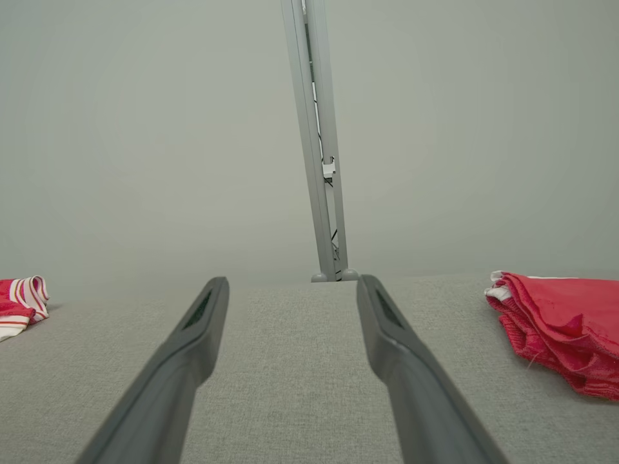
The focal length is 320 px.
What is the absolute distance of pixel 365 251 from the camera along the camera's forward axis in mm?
733

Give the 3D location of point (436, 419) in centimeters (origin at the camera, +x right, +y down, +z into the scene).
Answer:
(2.5, 3.6, 6.0)

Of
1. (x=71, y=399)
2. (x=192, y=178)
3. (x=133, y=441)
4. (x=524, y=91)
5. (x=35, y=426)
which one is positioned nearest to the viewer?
(x=133, y=441)

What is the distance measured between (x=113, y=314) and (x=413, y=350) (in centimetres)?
48.5

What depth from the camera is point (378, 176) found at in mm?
672

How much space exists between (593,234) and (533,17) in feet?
1.387

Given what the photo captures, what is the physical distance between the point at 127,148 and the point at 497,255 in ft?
2.736

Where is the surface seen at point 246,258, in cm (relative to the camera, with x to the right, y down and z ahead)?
(-15.3, 6.4, 75.6)

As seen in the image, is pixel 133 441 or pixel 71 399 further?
pixel 71 399

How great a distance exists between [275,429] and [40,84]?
84.9cm

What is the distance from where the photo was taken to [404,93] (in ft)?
2.018

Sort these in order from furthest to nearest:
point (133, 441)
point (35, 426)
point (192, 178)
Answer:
point (192, 178) > point (35, 426) > point (133, 441)

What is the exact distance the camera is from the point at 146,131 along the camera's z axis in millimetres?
677

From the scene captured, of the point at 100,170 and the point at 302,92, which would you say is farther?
the point at 100,170

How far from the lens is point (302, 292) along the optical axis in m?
0.431

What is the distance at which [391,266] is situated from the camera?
73.6 cm

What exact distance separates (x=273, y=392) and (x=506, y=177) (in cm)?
61.2

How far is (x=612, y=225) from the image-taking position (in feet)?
2.130

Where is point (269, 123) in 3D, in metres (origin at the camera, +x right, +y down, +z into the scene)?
(-0.081, -0.217, 0.651)

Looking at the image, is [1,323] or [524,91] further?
[524,91]

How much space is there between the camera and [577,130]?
60.4 centimetres

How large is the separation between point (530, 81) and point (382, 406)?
2.041 ft

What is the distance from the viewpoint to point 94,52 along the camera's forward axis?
633 mm
